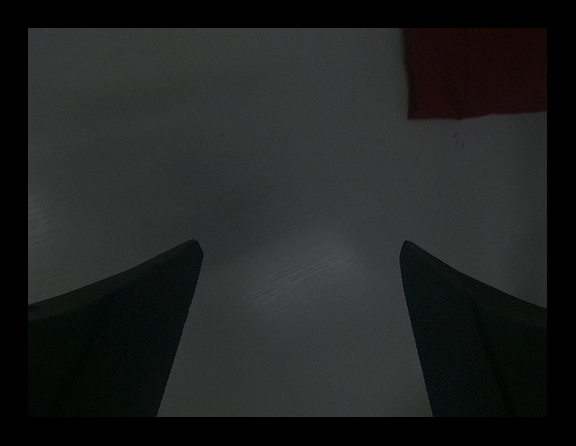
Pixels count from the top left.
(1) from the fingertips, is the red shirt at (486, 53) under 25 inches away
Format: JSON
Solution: {"result": true}
